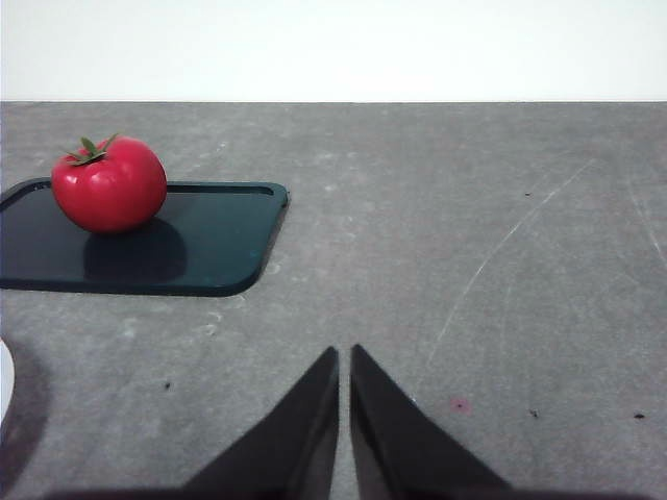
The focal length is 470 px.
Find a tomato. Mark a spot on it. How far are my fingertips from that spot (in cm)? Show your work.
Where the fingertips would meet: pixel (345, 361), depth ~ 12.3 cm
Tomato: pixel (109, 184), depth ~ 35.2 cm
Ahead = object depth - fingertip depth = 35.2 - 12.3 = 22.9 cm
Right of the fingertips ~ -17.4 cm
Down from the fingertips ~ -7.7 cm
Distance = sqrt(ahead**2 + right**2 + down**2) = sqrt(22.9**2 + (-17.4)**2 + (-7.7)**2) = 29.8 cm
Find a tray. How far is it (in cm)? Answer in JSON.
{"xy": [206, 244], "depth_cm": 37.3}
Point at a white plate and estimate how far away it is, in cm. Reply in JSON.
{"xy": [5, 358], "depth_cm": 25.9}
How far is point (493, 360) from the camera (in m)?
0.271
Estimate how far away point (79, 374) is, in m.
0.269
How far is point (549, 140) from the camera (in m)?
0.550
